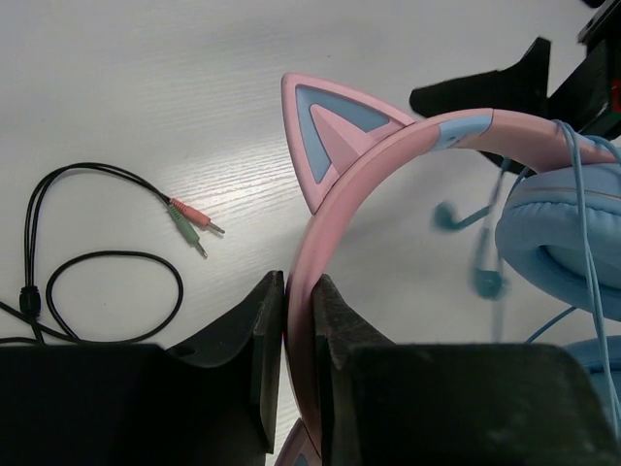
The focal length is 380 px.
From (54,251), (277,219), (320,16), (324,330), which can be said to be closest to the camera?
(324,330)

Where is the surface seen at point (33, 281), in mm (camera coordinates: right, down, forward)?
(-186, 28, 249)

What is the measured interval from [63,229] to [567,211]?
0.29m

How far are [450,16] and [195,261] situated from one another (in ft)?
1.24

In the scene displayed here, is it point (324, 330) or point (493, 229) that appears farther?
point (493, 229)

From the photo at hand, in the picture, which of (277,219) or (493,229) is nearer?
(277,219)

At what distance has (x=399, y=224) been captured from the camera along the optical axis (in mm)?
345

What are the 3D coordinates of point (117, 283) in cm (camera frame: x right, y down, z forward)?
(-13.8, 3.2, 26.6)

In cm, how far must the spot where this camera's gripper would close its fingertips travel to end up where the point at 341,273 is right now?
17.3

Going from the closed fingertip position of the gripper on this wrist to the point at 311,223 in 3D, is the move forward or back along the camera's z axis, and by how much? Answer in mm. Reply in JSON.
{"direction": "back", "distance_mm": 19}

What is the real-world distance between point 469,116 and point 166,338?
238mm

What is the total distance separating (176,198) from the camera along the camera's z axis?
0.29 m

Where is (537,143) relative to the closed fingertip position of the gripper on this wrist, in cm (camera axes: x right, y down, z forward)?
(9.6, -5.5, 0.2)

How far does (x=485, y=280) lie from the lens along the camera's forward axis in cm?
36.4

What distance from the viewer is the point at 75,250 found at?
0.26 metres

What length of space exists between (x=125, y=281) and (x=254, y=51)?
0.721ft

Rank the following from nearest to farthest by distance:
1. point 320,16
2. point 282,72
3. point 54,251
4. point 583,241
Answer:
point 583,241
point 54,251
point 282,72
point 320,16

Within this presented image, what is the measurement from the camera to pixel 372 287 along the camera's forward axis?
326 mm

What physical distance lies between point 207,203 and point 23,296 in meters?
0.13

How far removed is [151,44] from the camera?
0.998 feet

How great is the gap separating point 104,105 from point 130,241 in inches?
4.19

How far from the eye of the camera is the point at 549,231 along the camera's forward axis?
149 mm

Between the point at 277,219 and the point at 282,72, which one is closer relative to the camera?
the point at 277,219

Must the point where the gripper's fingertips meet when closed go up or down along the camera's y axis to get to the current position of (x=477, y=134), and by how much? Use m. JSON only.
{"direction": "up", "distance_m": 0.057}

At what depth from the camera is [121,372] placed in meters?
0.03

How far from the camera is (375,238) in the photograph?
1.099 ft

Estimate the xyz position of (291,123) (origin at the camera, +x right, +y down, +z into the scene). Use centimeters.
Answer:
(-0.8, -4.1, 13.6)
